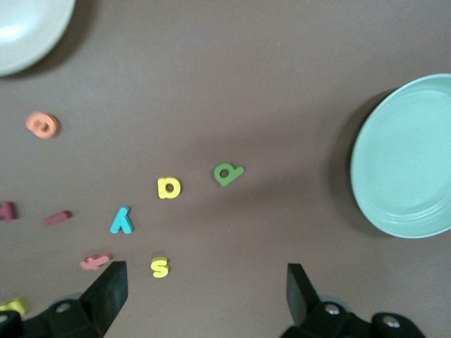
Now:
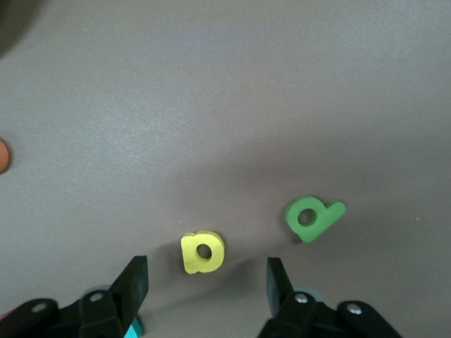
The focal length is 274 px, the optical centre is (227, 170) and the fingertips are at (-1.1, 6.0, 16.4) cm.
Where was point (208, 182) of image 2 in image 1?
[174, 151]
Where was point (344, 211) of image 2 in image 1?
[243, 171]
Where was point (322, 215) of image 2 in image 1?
[231, 173]
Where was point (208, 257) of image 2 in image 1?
[171, 190]
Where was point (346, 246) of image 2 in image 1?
[243, 189]
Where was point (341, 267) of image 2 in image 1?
[239, 200]
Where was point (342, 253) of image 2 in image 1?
[240, 193]
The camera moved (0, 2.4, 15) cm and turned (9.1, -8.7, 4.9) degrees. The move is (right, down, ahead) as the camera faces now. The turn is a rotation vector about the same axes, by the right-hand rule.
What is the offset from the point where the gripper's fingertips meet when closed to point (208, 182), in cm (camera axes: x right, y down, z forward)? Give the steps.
In image 1: (174, 151)
Lens distortion: small
Without the rotation = (174, 151) rotated by (-9.1, 8.7, -4.9) degrees = (217, 197)
Shift in y = 197 - 182 = 15 px
Pixels from centre = 197 - 170 = 27 px
Depth = (focal length * move down - pixels from centre * move ahead) / shift = (274 * 2.4 - 27 * 15) / 15 = (657.6 - 405) / 15 = 252.6 / 15 = 16.8 cm
Right of the camera = (x - centre x) * depth / focal length = (208 - 227) * 16.8 / 274 = -1.2 cm
Down from the camera = (y - centre y) * depth / focal length = (182 - 170) * 16.8 / 274 = 0.7 cm
Offset = (right, down, depth) - fingertips = (-1.2, 0.7, 16.8) - (-1.1, 6.0, 16.4) = (-0.1, -5.3, 0.4) cm
Would the fingertips close on that exact spot? no
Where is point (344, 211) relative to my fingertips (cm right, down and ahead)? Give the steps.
In image 1: (243, 171)
Lens distortion: small
Without the rotation = (243, 171) rotated by (-9.1, 8.7, -4.9) degrees = (288, 212)
Shift in x = 288 - 344 = -56 px
Pixels from centre = 288 - 227 = 61 px
Depth = (focal length * move right - pixels from centre * move ahead) / shift = (274 * 0 - 61 * 15) / (-56) = (0 - 915) / (-56) = -915 / (-56) = 16.3 cm
Right of the camera = (x - centre x) * depth / focal length = (344 - 227) * 16.3 / 274 = 7.0 cm
Down from the camera = (y - centre y) * depth / focal length = (211 - 170) * 16.3 / 274 = 2.4 cm
Offset = (right, down, depth) - fingertips = (7.0, 2.4, 16.3) - (-1.1, 6.0, 16.4) = (8.1, -3.6, -0.1) cm
Would the fingertips close on that exact spot? no
